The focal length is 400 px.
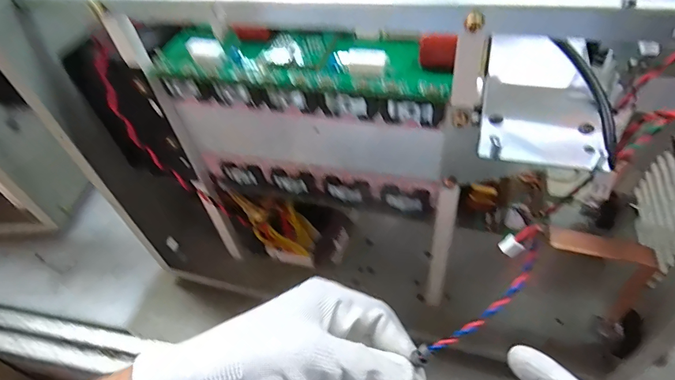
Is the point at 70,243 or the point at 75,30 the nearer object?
the point at 75,30

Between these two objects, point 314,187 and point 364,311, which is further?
point 314,187

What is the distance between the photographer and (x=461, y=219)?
29.8 centimetres

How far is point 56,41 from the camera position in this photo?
0.932 feet

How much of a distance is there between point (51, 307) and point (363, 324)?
39.5 centimetres

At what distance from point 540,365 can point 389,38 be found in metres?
0.221

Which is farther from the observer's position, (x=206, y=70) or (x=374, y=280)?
(x=374, y=280)

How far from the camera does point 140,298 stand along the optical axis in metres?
0.453

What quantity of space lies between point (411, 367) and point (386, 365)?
17 mm

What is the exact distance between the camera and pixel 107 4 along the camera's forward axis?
24.5 cm

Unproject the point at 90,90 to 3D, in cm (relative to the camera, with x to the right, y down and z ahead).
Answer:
(-20.0, -8.0, 32.4)

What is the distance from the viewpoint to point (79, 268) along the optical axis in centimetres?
49.1

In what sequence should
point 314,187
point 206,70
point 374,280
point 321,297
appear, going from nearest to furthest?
point 321,297, point 206,70, point 314,187, point 374,280

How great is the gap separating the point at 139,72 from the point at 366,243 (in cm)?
28.3

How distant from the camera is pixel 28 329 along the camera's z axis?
1.428 feet

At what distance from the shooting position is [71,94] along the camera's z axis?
31.9 cm

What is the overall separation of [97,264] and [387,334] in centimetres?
40.9

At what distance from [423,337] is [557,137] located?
221 millimetres

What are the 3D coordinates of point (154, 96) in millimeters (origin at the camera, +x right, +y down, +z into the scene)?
(-133, -68, 291)

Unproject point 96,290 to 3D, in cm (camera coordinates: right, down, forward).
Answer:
(-27.6, 11.5, 45.7)

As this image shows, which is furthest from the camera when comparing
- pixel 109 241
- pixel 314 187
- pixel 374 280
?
pixel 109 241

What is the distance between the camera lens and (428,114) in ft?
0.772

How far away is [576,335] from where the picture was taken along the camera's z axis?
35.8 centimetres
